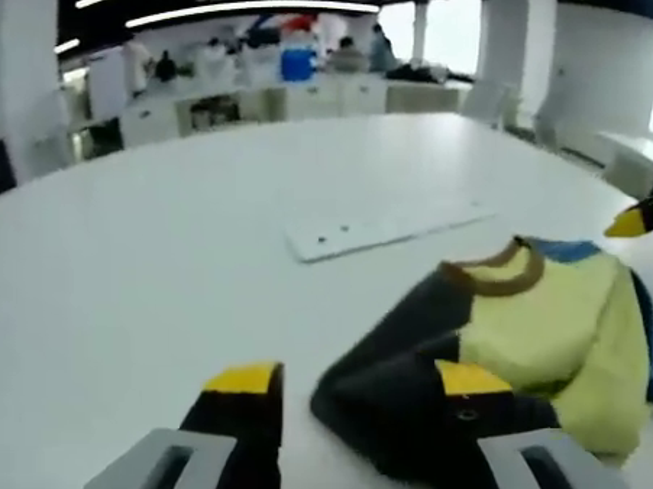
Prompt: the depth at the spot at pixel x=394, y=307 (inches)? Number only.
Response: 9.5

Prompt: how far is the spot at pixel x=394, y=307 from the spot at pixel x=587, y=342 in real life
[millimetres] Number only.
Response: 151

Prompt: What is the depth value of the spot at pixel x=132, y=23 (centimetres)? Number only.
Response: 382.1

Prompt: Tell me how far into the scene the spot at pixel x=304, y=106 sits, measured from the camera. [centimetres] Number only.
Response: 197.5

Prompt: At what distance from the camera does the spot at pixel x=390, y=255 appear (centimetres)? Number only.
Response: 30.3

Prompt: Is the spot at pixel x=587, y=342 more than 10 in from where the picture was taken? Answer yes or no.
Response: No.

